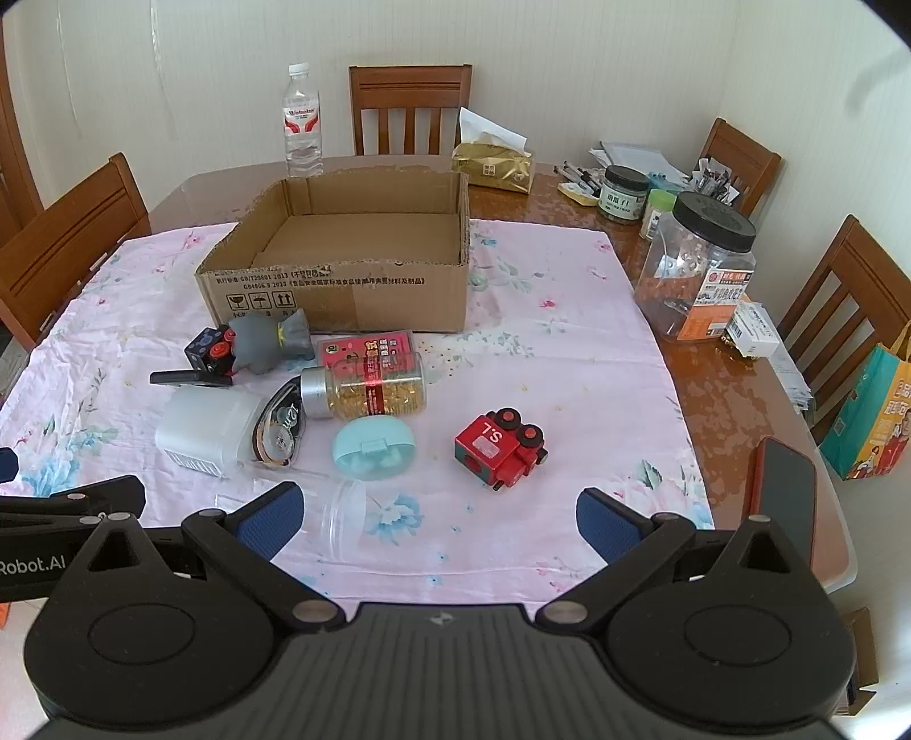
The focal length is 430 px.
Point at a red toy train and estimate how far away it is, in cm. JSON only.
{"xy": [501, 448], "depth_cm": 28.4}
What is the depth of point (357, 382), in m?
0.300
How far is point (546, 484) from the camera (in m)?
0.295
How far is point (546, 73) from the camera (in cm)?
107.6
